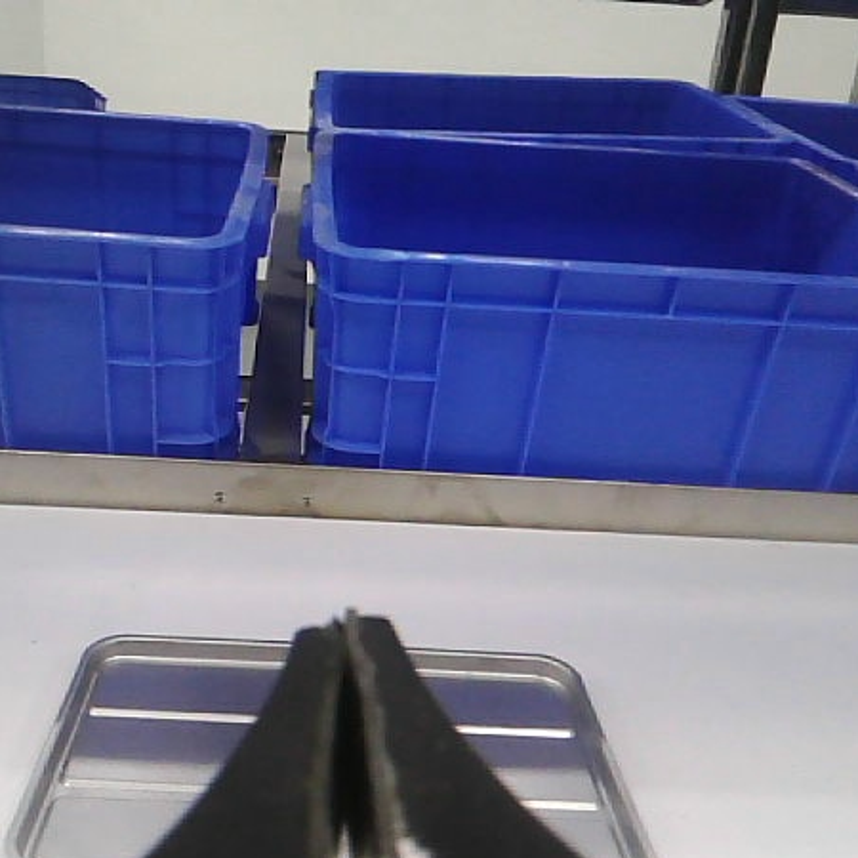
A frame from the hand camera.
The distance from the fingertips to the tray at (107,712) is 32 centimetres.
